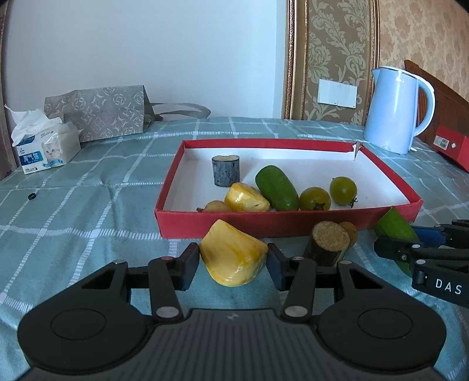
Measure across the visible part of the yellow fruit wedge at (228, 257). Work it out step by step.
Actual span ≈ 3.7 cm
Edges: (216, 281), (243, 232)
Span in the image = √((243 - 216)² + (281 - 232)²) = 56 px
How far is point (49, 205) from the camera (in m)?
0.233
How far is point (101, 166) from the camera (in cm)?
33.5
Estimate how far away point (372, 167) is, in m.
0.314
